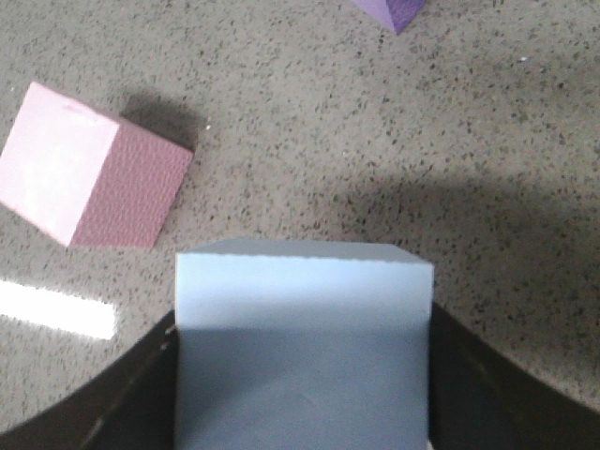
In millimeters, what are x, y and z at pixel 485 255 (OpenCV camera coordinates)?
(83, 18, 204)

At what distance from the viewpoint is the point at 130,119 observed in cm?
27.9

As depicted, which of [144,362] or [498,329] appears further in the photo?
[498,329]

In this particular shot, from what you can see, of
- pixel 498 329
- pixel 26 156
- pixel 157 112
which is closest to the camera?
pixel 498 329

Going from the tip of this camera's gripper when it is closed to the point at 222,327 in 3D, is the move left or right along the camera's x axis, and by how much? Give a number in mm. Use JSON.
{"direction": "left", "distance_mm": 21}

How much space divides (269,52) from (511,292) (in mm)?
170

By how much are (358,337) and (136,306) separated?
7.60 inches

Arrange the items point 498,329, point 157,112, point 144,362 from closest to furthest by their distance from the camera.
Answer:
point 144,362 → point 498,329 → point 157,112

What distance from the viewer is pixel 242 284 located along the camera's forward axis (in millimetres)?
109

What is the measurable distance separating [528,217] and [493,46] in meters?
0.079

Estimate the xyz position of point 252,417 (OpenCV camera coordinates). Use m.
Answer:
(-0.010, 0.047, 0.108)

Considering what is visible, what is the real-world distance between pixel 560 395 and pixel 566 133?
0.158 meters

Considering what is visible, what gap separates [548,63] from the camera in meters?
0.204

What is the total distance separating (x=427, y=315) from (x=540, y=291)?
0.120 metres

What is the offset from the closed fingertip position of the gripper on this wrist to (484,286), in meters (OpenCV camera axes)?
(0.079, 0.000, 0.087)

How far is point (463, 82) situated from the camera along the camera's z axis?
0.706 ft

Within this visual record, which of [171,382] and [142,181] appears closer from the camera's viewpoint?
[171,382]

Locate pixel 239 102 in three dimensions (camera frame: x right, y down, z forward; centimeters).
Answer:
(-3.2, -6.2, 25.5)

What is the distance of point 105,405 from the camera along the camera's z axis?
0.244 ft

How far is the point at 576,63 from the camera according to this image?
0.200m

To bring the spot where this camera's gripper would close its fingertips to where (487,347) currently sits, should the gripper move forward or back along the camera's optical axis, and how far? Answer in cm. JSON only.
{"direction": "back", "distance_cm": 2.6}

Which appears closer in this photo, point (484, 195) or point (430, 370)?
point (430, 370)

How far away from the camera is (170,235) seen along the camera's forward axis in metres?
0.262

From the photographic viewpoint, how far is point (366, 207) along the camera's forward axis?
0.733 ft

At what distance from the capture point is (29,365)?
28.9 cm

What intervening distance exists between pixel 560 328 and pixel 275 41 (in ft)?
0.638

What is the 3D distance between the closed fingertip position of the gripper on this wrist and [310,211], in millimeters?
121
